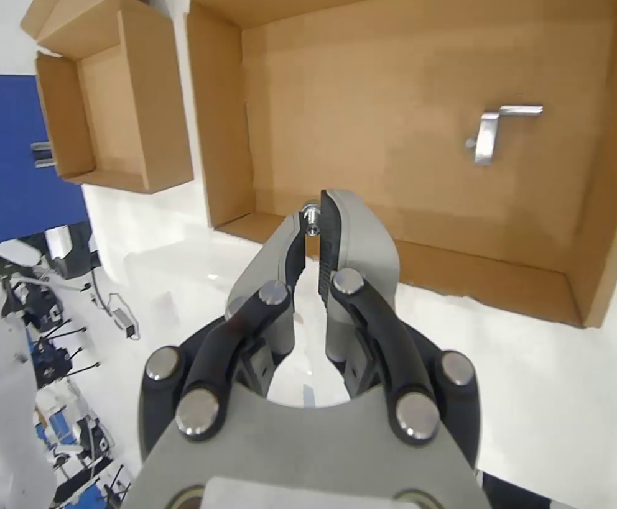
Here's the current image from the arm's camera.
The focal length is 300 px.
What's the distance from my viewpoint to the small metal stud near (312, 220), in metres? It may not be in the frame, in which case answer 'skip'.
0.128 m.
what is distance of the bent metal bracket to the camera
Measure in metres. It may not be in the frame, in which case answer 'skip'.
0.189 m.
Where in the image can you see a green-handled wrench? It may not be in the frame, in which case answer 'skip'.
skip
